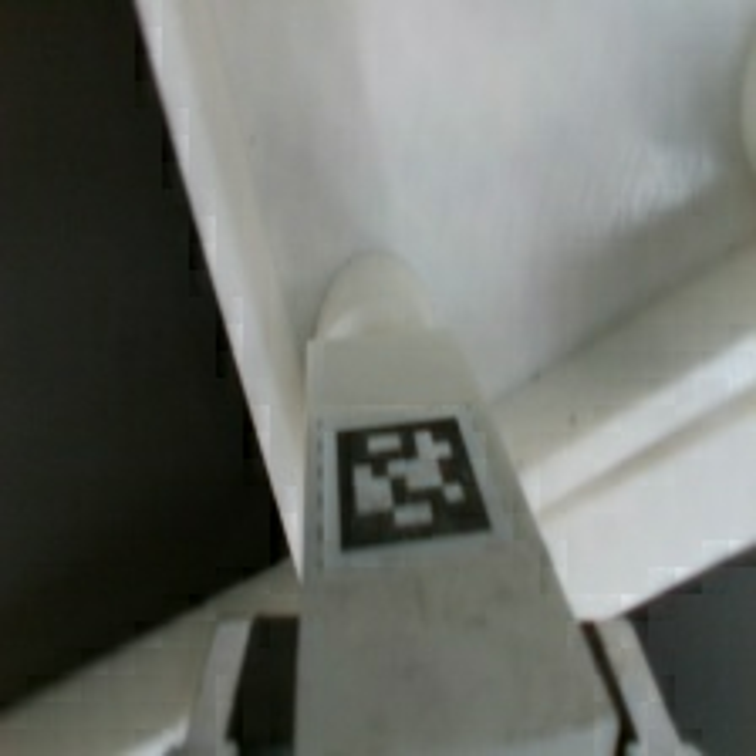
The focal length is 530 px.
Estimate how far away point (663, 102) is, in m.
0.136
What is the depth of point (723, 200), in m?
0.141
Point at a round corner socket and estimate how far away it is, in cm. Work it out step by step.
Position in the image: (372, 291)
Endpoints: (325, 299), (422, 289)
Size in the image = √((422 − 325)² + (299 − 289)²) = 98 px
Physical size ≈ 2.5 cm
Distance from the camera = focal length × physical size / size in the image = 530 × 2.5 / 98 = 13.5 cm
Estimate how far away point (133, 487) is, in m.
0.152
